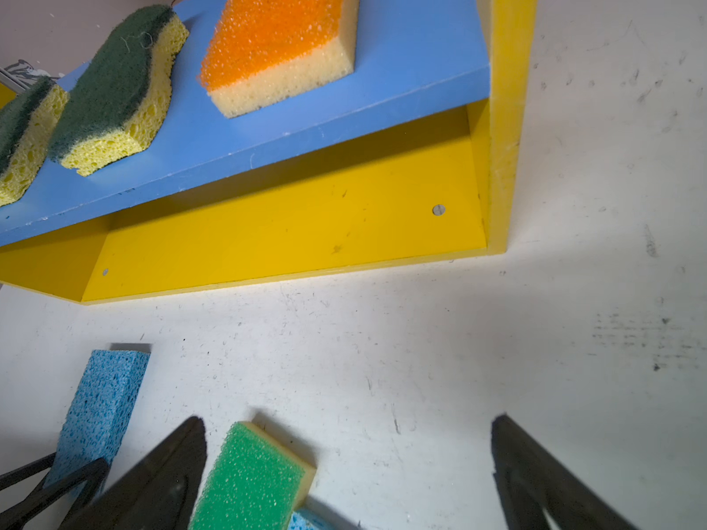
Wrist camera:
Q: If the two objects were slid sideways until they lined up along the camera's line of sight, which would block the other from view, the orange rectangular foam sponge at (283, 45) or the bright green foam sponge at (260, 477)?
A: the orange rectangular foam sponge
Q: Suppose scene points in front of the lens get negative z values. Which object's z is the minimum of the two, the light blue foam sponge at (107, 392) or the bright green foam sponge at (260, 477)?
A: the light blue foam sponge
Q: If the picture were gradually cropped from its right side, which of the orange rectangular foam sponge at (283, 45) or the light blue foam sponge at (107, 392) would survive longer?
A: the light blue foam sponge
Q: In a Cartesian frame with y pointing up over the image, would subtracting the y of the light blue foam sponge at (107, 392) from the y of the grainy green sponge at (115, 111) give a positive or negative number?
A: positive
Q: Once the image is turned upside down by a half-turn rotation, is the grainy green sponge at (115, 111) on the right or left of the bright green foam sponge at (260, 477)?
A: right
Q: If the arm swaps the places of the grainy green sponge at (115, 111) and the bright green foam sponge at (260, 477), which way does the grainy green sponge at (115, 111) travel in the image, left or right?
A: right
